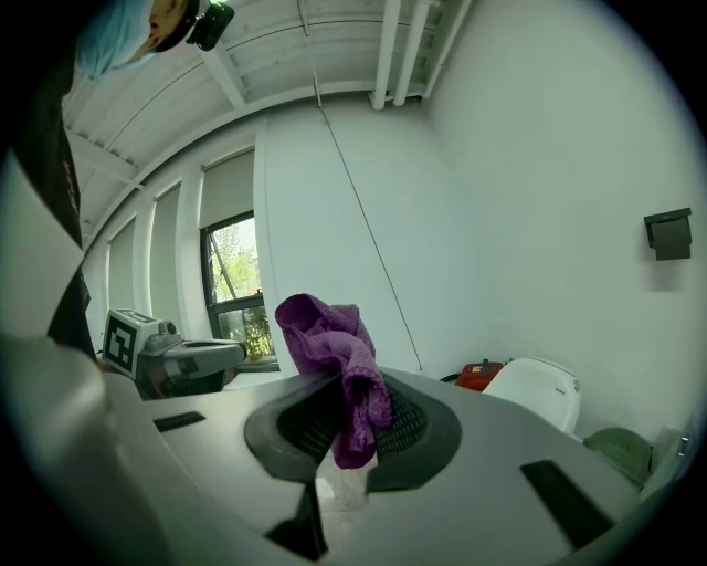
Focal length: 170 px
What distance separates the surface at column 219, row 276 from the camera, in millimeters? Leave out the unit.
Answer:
1316
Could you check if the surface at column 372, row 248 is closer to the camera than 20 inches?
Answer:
No.
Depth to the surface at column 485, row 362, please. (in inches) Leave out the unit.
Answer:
31.6
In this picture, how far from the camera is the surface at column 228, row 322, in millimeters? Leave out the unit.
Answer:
1348
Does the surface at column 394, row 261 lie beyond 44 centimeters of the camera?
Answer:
Yes.
